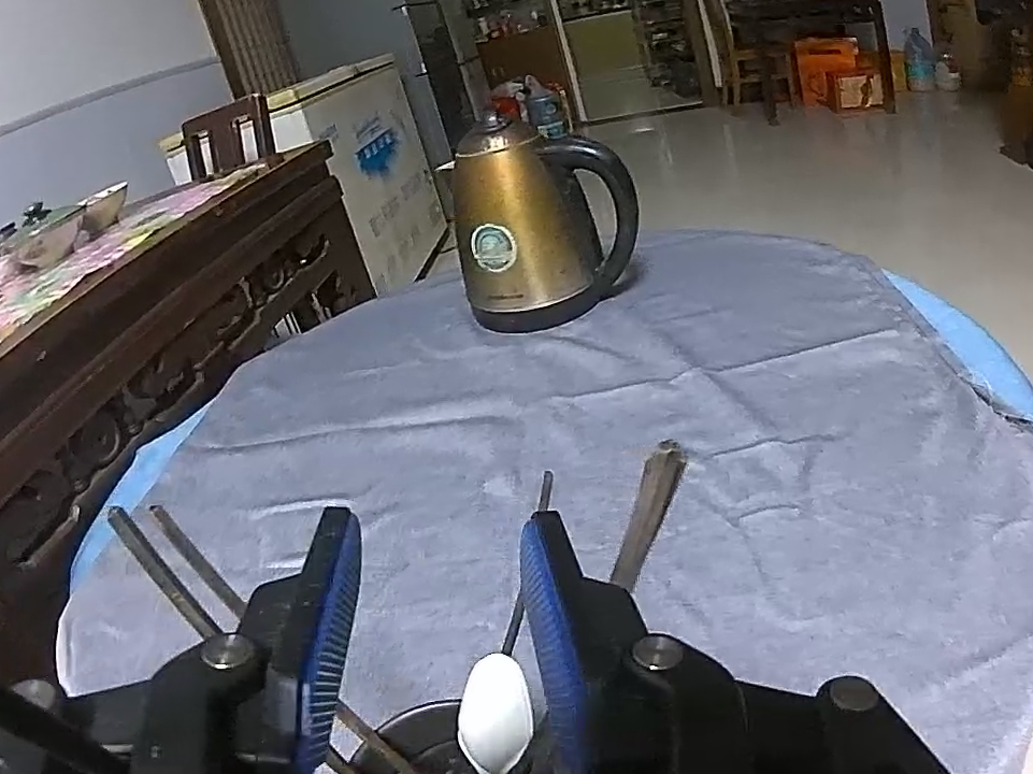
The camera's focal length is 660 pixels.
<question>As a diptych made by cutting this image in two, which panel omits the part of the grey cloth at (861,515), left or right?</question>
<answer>left</answer>
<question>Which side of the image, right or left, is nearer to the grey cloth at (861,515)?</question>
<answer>right</answer>
